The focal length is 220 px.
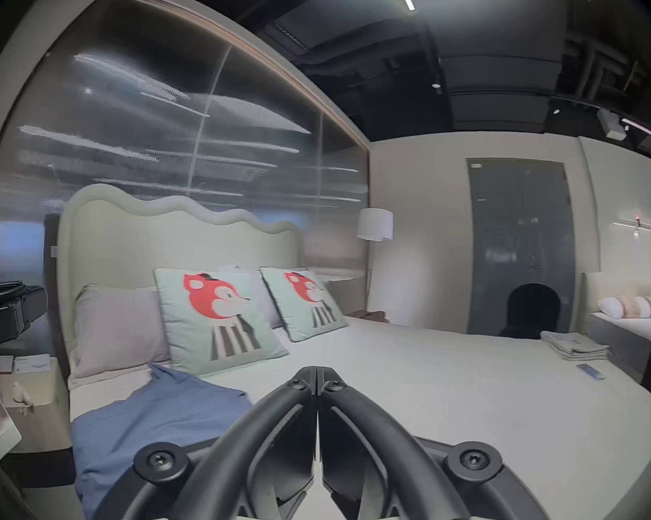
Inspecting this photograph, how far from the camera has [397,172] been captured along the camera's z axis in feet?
9.467

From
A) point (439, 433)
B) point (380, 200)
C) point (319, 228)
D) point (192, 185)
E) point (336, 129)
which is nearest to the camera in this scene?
point (439, 433)

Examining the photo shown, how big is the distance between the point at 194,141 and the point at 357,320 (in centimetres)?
145.1

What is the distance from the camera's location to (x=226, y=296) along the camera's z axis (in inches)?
28.58

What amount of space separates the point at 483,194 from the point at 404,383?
2.686 metres

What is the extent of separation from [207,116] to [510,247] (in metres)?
3.134

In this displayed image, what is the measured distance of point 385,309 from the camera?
9.410 ft

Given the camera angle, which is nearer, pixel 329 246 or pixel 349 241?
pixel 329 246

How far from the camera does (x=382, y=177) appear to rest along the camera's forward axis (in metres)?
3.000

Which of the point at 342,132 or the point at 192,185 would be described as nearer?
the point at 192,185

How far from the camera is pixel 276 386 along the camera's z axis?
540 millimetres

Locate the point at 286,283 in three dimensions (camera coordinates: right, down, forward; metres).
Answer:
(-0.191, 0.113, 1.080)

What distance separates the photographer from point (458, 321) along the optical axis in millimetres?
2352

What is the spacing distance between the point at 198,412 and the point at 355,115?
4206mm

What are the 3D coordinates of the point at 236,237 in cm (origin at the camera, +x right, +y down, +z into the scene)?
(-51.2, -13.6, 122.4)

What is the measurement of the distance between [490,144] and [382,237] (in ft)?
6.640

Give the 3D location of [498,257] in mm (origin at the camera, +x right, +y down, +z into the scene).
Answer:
(2032, -61, 2146)

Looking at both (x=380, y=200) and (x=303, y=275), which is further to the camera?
(x=380, y=200)

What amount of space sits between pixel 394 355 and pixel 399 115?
346.2 centimetres

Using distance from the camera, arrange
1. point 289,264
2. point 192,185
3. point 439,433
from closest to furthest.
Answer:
point 439,433
point 192,185
point 289,264

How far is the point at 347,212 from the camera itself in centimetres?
253.3

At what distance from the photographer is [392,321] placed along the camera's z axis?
2.806 metres

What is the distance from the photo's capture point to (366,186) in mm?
3043
